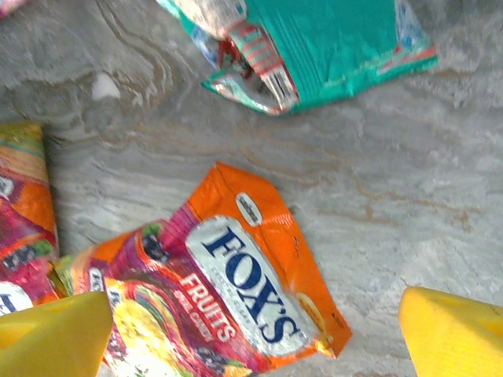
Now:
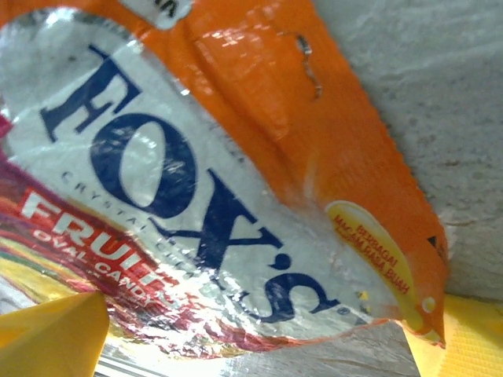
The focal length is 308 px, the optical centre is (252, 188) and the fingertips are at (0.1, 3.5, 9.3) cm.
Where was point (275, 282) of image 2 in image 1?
[279, 320]
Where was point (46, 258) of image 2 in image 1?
[167, 308]
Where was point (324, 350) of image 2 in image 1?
out of view
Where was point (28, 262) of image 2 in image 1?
[154, 310]
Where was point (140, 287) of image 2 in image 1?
[208, 328]
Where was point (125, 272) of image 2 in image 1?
[204, 320]
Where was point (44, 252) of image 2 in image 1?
[169, 304]
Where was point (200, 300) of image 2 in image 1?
[242, 331]
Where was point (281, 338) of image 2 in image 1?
[270, 356]
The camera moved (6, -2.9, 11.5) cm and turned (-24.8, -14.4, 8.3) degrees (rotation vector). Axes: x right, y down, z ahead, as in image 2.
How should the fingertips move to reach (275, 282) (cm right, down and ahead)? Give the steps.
In image 1: (279, 320)
Lens distortion: small
Without the rotation = (279, 320) rotated by (24.8, 14.4, -8.3) degrees = (365, 172)
Shift in y = 172 − 282 = -110 px
Pixels from centre = 172 − 188 = -16 px
Depth = (focal length × move down − pixels from centre × move ahead) / shift = (308 × (-2.9) − (-16) × 11.5) / (-110) = (-893.2 − (-184)) / (-110) = -709.2 / (-110) = 6.4 cm
Right of the camera = (x − centre x) × depth / focal length = (275 − 252) × 6.4 / 308 = 0.5 cm
Down from the camera = (y − centre y) × depth / focal length = (282 − 188) × 6.4 / 308 = 2.0 cm
From the fingertips = (right, down, depth) − fingertips = (0.5, 2.0, 6.4) − (0.1, 3.5, 9.3) = (0.4, -1.5, -2.9) cm
Between the fingers? no
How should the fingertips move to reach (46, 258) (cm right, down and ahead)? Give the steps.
In image 1: (167, 308)
Lens distortion: small
Without the rotation = (167, 308) rotated by (24.8, 14.4, -8.3) degrees = (257, 172)
Shift in x = 257 − 46 = 211 px
Pixels from centre = 257 − 252 = 5 px
Depth = (focal length × move right − pixels from centre × move ahead) / shift = (308 × 6 − 5 × 11.5) / 211 = (1848 − 57.5) / 211 = 1790.5 / 211 = 8.5 cm
Right of the camera = (x − centre x) × depth / focal length = (46 − 252) × 8.5 / 308 = -5.7 cm
Down from the camera = (y − centre y) × depth / focal length = (258 − 188) × 8.5 / 308 = 1.9 cm
From the fingertips = (right, down, depth) − fingertips = (-5.7, 1.9, 8.5) − (0.1, 3.5, 9.3) = (-5.8, -1.6, -0.8) cm
Between the fingers? no
